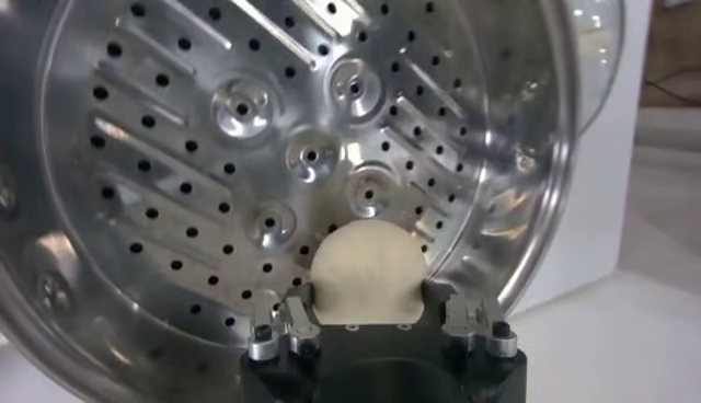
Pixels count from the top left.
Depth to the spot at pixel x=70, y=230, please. 19.0 centimetres
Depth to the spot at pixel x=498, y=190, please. 26.8 centimetres
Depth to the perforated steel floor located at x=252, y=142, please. 21.8 centimetres
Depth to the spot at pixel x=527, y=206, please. 24.4 centimetres
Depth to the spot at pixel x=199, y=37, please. 19.2 centimetres
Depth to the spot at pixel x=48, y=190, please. 17.9 centimetres
